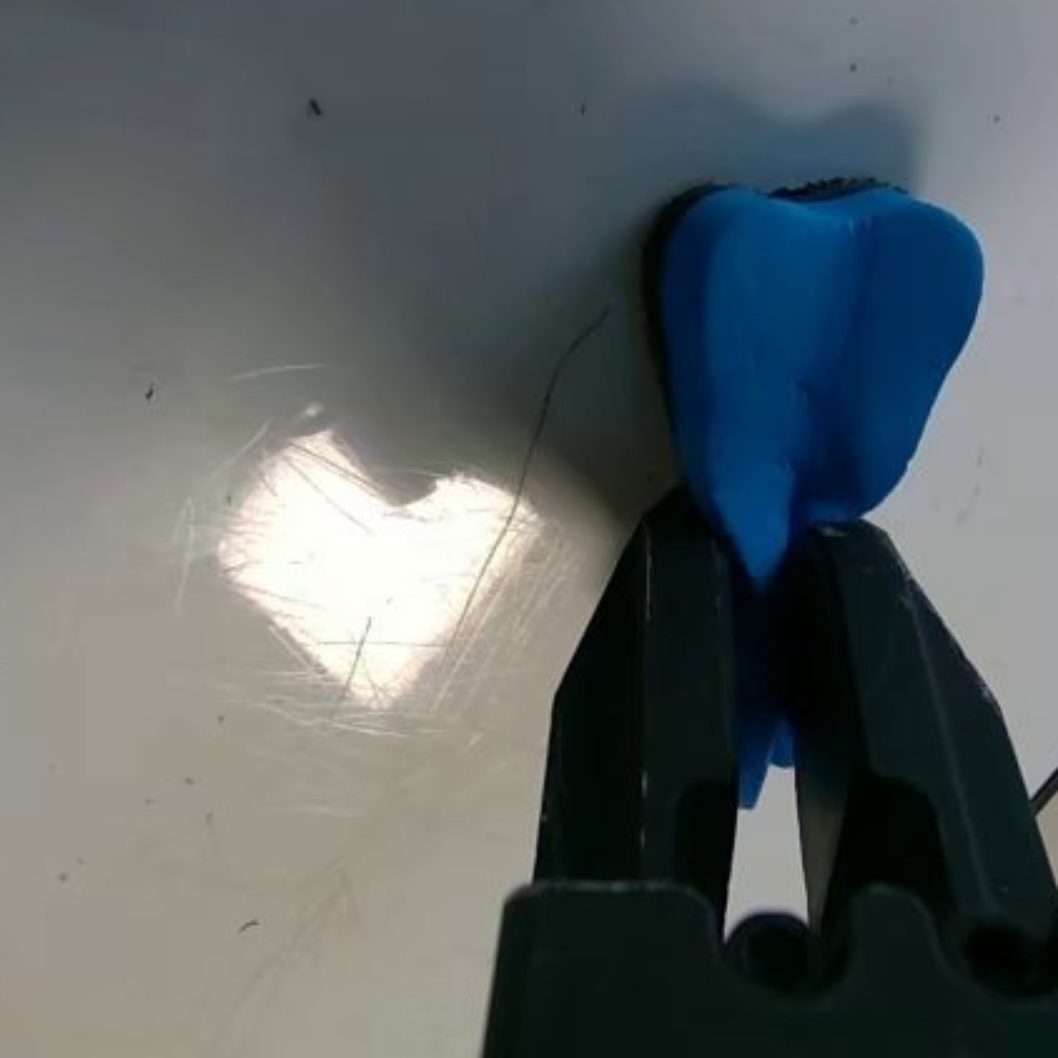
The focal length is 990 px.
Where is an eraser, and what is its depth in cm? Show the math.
Location: (813, 344)
Edges: (668, 389), (944, 380)
Size in the image = sqrt((944 - 668)^2 + (389 - 380)^2) = 276 px
Physical size: about 3.1 cm
Depth = focal length * physical size / size in the image = 990 * 3.1 / 276 = 11.1 cm
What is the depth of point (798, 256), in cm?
9.9
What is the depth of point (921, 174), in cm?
12.4
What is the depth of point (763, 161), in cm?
11.6
